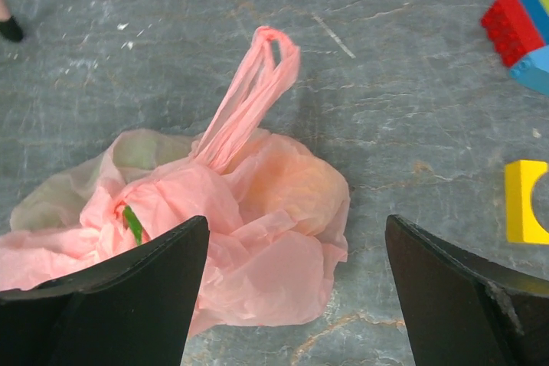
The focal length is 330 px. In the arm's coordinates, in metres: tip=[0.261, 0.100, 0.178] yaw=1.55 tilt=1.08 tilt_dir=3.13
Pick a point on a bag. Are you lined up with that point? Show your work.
Bag: pixel (239, 174)
Going straight down, the gripper lands at: (300, 231)
Error right in the picture ~ -0.039 m
Error up in the picture ~ 0.034 m
Picture right, in the arm's axes = (cos(yaw), sin(yaw)) = (cos(1.55), sin(1.55)) = (0.021, 1.000)
Picture up, in the arm's axes = (-sin(yaw), cos(yaw)) = (-1.000, 0.021)
Move = error right * picture right + error up * picture up = -0.039 * (0.021, 1.000) + 0.034 * (-1.000, 0.021) = (-0.035, -0.038) m
Target = tip + move = (0.261, 0.100) + (-0.035, -0.038) = (0.226, 0.062) m
Length of the move = sqrt((-0.035)**2 + (-0.038)**2) = 0.052 m
Lined up (within 0.02 m)? 0.052 >= 0.02, so no
